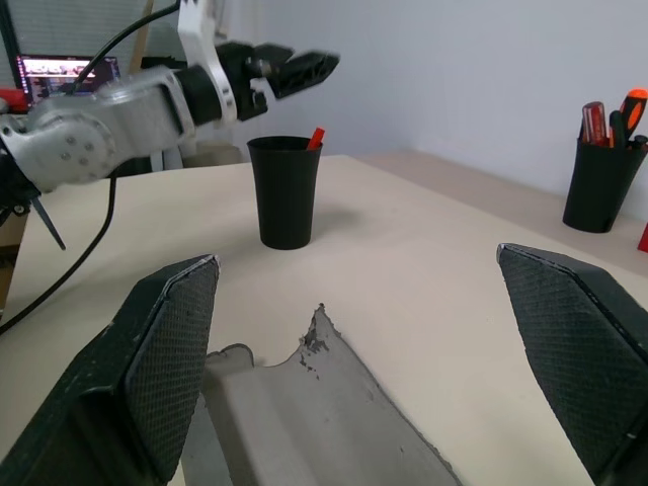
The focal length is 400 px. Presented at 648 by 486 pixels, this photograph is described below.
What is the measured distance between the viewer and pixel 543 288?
8.2 cm

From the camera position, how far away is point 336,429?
238 millimetres

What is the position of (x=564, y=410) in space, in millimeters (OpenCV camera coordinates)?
(46, 32, 75)

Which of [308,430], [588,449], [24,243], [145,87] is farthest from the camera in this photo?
[24,243]

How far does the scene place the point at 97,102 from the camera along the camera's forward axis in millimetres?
295

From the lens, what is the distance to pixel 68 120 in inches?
11.23

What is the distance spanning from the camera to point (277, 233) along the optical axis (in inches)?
17.92

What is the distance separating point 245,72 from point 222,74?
23 millimetres

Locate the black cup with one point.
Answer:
(286, 193)

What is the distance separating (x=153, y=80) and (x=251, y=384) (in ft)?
0.794

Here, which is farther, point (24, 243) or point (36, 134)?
point (24, 243)

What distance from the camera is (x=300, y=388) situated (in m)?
0.265

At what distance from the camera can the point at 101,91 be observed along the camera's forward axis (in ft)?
1.003

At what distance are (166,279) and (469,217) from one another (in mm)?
557

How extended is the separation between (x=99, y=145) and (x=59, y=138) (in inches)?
1.02

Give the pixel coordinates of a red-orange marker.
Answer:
(315, 137)

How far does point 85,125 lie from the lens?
28.9 cm

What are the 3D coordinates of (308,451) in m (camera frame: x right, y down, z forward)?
(-0.007, 0.118, 0.224)

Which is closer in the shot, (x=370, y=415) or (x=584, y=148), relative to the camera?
(x=370, y=415)
